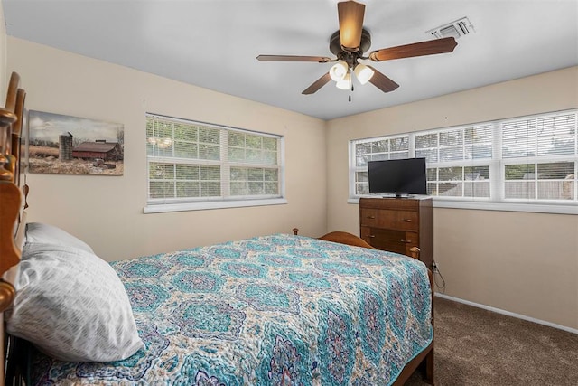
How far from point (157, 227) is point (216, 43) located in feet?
6.00

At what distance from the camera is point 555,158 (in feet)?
9.12

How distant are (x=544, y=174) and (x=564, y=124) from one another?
1.66 ft

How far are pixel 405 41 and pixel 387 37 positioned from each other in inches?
6.2

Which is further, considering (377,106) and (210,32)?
(377,106)

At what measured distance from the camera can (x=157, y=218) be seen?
9.33 feet

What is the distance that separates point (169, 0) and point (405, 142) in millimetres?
3241

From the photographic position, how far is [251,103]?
367cm

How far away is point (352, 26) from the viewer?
1.55 metres

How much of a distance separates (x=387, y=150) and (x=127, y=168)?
10.9 ft

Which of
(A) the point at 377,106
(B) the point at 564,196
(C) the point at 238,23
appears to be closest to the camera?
(C) the point at 238,23

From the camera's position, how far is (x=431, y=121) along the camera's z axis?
353 centimetres

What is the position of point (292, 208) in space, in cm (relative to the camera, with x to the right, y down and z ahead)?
(5, 23, 416)

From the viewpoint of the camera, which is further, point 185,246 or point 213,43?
point 185,246

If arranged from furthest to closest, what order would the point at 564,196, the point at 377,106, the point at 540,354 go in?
the point at 377,106 > the point at 564,196 > the point at 540,354

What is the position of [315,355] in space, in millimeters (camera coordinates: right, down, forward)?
(114, 693, 1184)

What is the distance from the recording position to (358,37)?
1.63 meters

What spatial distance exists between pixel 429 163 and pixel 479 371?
7.84ft

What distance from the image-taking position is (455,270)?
3.36 m

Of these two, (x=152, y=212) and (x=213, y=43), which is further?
(x=152, y=212)

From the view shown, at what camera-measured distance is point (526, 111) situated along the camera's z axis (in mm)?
2875

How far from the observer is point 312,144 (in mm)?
4496

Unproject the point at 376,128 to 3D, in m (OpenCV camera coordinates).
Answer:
(1.27, -0.94, 4.05)
